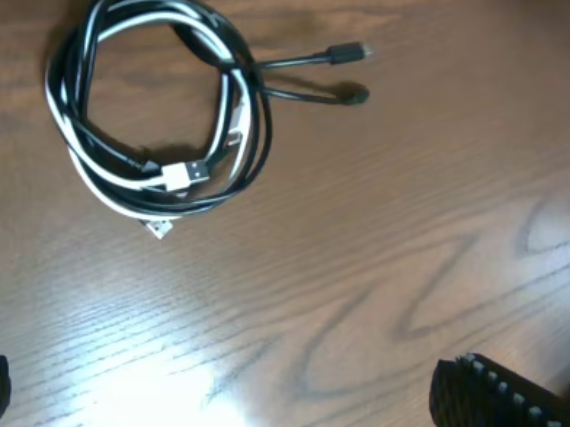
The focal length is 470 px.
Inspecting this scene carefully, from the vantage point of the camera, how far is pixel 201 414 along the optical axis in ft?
1.000

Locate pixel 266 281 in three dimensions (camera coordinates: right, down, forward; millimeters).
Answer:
(-13, 46, 320)

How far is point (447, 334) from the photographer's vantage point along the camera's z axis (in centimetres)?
40.2

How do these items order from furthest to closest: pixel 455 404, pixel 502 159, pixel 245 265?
pixel 502 159
pixel 245 265
pixel 455 404

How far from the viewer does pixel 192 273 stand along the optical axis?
0.295m

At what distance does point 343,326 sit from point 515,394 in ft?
0.903

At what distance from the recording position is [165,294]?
28.7 centimetres

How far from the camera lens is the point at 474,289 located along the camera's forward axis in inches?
16.26

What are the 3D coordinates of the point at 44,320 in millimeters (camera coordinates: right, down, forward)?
(-137, 61, 254)

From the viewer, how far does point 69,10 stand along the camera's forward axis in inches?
9.81

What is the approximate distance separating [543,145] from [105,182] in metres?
0.373

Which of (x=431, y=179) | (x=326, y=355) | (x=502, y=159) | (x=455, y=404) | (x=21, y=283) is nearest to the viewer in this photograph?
(x=455, y=404)

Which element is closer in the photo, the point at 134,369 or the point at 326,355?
the point at 134,369

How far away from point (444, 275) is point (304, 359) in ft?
0.448

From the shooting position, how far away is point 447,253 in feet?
1.296

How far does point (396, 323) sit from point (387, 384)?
4.8 centimetres

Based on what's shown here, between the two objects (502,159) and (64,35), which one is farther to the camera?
(502,159)

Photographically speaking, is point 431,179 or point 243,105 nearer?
point 243,105

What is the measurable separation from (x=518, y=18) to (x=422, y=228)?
0.196m

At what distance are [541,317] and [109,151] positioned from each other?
15.90 inches

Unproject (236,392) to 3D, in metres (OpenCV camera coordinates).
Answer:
(-0.033, 0.121, 0.315)

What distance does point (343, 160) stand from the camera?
1.123 feet

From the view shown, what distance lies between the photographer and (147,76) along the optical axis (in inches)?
10.73
